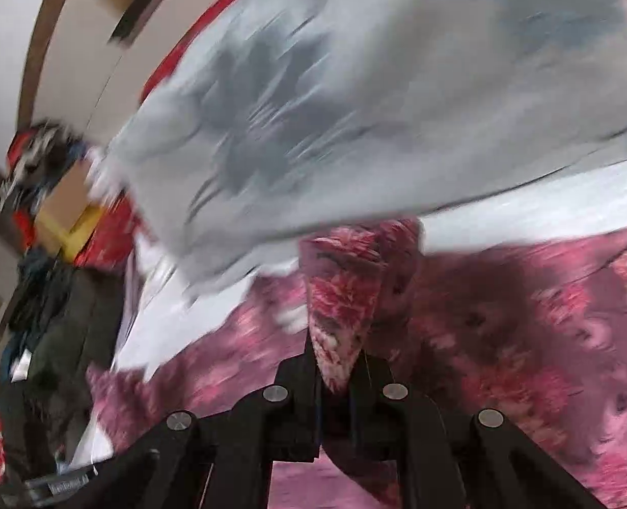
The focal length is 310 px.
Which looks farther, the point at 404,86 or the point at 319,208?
the point at 319,208

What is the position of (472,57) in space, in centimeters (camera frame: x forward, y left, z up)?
(15.1, -10.0, 12.5)

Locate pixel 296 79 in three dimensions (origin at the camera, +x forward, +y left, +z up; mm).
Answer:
(208, 14, 131)

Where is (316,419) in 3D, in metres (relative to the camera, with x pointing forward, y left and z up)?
(0.071, 0.000, -0.041)

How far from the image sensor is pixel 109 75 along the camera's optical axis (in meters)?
0.594

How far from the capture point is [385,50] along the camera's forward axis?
0.561ft

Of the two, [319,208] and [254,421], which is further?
[319,208]

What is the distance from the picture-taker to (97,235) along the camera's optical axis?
77.4 cm

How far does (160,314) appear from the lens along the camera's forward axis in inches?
19.68

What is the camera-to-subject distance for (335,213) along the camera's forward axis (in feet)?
0.852

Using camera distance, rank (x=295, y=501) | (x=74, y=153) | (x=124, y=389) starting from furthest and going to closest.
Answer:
(x=74, y=153), (x=124, y=389), (x=295, y=501)

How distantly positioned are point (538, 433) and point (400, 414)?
0.104 metres

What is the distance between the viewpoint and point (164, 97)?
0.282 metres

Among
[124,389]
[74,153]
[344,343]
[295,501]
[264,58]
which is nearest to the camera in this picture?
[344,343]

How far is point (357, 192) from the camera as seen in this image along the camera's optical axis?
242 mm

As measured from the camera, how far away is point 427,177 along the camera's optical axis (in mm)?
214

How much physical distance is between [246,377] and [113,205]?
0.646m

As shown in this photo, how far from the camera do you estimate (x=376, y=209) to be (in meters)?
0.244

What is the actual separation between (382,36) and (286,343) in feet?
0.778

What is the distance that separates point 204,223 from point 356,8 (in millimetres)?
251

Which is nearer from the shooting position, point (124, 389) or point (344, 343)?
point (344, 343)

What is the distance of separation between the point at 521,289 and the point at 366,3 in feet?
0.680

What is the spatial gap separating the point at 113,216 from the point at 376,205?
707 millimetres
